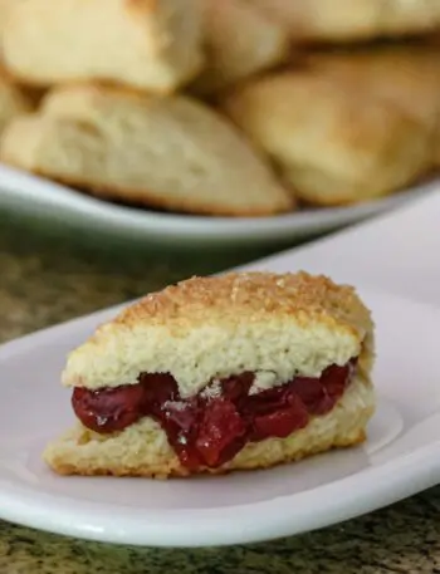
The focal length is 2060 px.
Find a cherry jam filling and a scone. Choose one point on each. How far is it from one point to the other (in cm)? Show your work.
Cherry jam filling: pixel (213, 410), depth ≈ 53.5 cm
Scone: pixel (220, 378), depth ≈ 53.5 cm
Difference in the image plane ≈ 0.8 cm
Depth difference = 53.5 - 53.5 = 0.0 cm
Distance = sqrt(difference in the image plane^2 + depth difference^2) = sqrt(0.8^2 + 0.0^2) = 0.8 cm
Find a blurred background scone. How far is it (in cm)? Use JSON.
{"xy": [330, 136], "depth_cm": 77.3}
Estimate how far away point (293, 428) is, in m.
0.539
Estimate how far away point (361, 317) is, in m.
0.558
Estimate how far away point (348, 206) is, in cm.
76.0
